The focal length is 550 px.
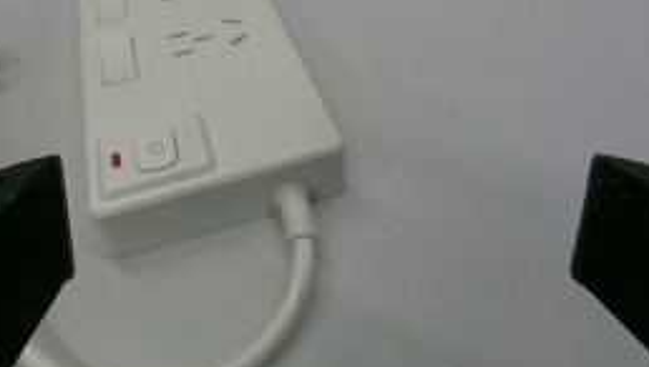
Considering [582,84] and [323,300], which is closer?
[323,300]

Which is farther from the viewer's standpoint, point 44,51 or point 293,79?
point 44,51

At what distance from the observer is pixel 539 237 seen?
0.613 ft

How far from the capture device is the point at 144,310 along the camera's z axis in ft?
0.57

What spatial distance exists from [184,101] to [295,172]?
0.05 metres

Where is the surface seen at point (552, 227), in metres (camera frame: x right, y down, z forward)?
(0.074, 0.014, 0.189)

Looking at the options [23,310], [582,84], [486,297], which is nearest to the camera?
[23,310]

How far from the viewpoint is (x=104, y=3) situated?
0.787ft

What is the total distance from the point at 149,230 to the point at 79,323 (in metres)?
0.04

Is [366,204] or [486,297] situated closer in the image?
[486,297]

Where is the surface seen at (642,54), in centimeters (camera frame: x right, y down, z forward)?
(13.4, -5.6, 24.1)

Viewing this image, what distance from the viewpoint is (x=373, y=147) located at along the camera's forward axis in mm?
213

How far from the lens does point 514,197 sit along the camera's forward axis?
0.20m

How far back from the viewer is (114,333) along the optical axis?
0.553 feet

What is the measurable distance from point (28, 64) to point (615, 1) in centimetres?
28.4

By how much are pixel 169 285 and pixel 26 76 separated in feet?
0.47

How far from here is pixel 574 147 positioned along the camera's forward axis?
210 millimetres

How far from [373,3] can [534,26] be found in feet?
0.25

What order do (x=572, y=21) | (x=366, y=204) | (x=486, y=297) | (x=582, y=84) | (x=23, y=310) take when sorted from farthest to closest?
(x=572, y=21) → (x=582, y=84) → (x=366, y=204) → (x=486, y=297) → (x=23, y=310)

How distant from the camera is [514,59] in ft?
0.79

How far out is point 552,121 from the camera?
21.8 cm

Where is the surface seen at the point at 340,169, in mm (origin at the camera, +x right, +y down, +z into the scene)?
(5, -5, 190)
